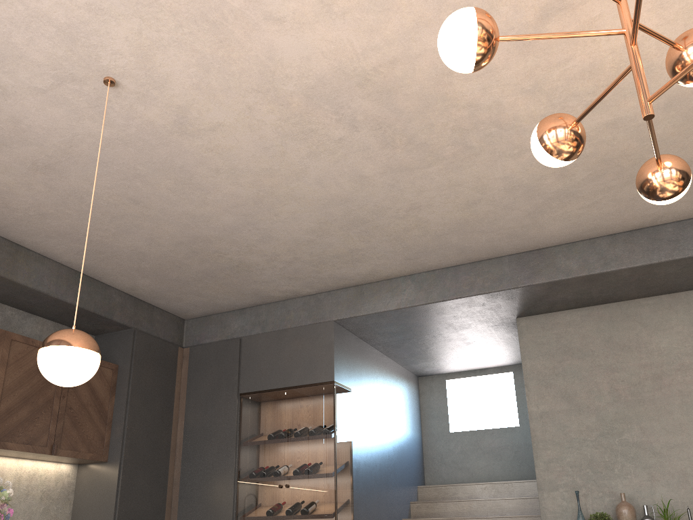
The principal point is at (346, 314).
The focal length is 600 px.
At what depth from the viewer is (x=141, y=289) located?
17.9 feet

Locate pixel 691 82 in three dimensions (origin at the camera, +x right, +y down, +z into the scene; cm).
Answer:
(117, -79, 203)

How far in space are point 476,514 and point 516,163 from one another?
389 cm

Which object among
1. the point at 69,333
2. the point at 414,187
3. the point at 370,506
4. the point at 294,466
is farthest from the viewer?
the point at 370,506

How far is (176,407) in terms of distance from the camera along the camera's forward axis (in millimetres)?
5846

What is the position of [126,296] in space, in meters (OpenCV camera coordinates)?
(-2.03, -0.17, 5.51)

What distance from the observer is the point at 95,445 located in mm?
5082

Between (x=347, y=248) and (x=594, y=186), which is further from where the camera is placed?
(x=347, y=248)

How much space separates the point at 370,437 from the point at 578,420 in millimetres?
1903

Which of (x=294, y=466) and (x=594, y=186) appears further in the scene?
(x=294, y=466)

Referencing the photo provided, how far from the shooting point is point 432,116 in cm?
326

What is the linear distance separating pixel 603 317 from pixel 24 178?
14.9 feet

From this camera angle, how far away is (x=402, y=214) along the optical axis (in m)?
4.26

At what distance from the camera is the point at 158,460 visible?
5502mm

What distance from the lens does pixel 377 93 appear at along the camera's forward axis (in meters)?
3.08

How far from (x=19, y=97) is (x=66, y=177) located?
2.39ft

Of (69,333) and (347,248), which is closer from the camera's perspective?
(69,333)

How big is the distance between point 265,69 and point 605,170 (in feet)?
7.35

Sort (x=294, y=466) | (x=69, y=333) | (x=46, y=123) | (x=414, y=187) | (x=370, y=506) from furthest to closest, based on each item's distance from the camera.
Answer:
(x=370, y=506) > (x=294, y=466) > (x=414, y=187) > (x=46, y=123) > (x=69, y=333)

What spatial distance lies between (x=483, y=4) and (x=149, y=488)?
15.2 ft

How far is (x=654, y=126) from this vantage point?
133 inches

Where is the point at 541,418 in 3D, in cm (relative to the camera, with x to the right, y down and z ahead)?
(167, 89, 513)

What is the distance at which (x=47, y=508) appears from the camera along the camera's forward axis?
4964 mm
